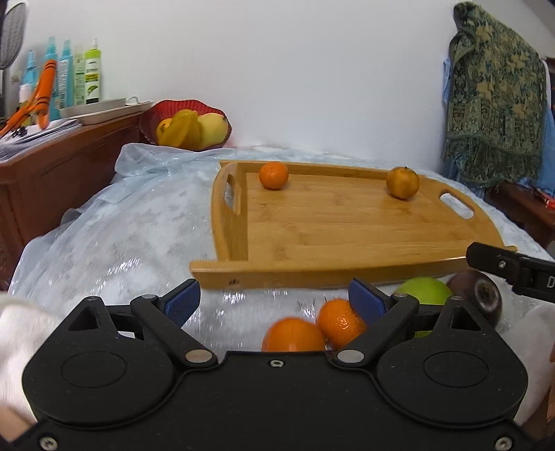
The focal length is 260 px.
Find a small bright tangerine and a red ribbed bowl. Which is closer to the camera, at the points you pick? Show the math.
Small bright tangerine: pixel (272, 174), depth ≈ 33.7 cm
Red ribbed bowl: pixel (164, 110), depth ≈ 56.0 cm
Comparison: 33.7 < 56.0
Answer: small bright tangerine
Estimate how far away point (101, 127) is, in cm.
36.4
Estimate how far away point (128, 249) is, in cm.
23.0
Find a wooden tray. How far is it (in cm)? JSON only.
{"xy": [334, 226], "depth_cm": 28.0}
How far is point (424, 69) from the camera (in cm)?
62.7
